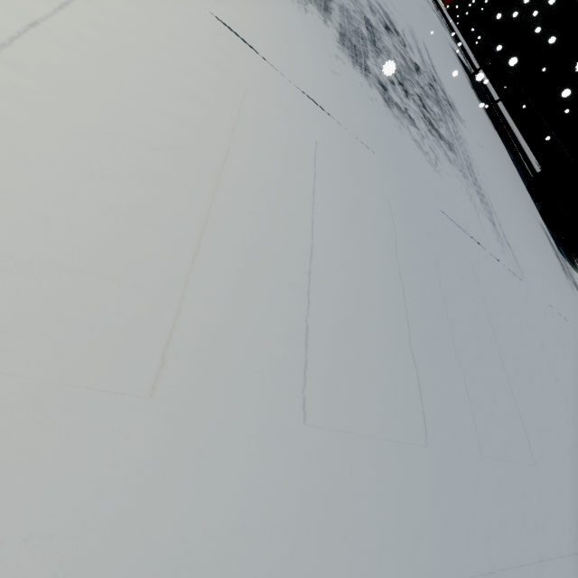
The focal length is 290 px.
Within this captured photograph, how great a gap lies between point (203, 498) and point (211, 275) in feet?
2.40

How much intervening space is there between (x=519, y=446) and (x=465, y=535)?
1100 mm

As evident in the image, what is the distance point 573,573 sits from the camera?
6.25 ft

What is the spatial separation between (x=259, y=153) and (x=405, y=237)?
1383 millimetres

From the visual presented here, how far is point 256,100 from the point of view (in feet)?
6.05

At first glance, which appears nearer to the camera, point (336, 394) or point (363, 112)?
point (336, 394)

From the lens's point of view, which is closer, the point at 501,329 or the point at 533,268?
the point at 501,329

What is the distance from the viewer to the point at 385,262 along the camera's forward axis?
202 centimetres

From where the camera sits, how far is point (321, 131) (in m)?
2.22

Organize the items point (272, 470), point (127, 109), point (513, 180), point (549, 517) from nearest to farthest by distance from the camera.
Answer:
point (272, 470) → point (127, 109) → point (549, 517) → point (513, 180)

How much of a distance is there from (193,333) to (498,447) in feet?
7.11

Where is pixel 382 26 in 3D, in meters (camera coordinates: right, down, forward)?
(1.82, -5.10, 5.62)

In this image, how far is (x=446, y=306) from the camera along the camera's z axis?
2.33m

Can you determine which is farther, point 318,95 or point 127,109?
point 318,95

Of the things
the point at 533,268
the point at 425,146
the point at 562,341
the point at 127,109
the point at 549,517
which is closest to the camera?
the point at 127,109

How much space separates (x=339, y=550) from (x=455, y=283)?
2322mm

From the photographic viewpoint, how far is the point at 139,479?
77 centimetres

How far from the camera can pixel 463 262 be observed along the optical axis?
119 inches

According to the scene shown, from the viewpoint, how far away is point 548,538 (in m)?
1.88

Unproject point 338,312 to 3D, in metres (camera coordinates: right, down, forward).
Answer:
(0.26, 0.12, 1.52)

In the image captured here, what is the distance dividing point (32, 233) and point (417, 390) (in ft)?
6.02

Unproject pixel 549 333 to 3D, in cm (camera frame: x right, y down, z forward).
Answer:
(359, 62, 398)

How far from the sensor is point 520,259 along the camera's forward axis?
4777 millimetres
